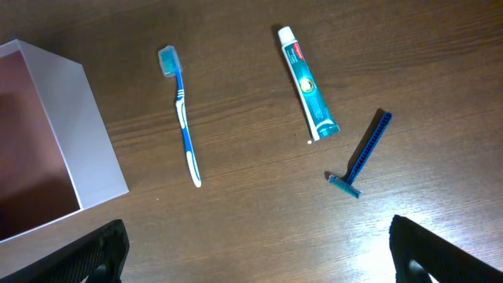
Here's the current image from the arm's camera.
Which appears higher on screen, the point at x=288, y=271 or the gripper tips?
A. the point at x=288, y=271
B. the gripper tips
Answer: B.
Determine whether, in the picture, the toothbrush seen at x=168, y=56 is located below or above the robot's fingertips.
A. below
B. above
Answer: B.
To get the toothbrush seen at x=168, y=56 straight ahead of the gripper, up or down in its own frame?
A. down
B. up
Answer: B.
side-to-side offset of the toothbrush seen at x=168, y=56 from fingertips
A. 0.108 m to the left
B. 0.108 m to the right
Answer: A.
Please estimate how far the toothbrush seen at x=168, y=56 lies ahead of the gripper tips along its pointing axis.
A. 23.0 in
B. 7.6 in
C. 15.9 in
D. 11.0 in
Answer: D.
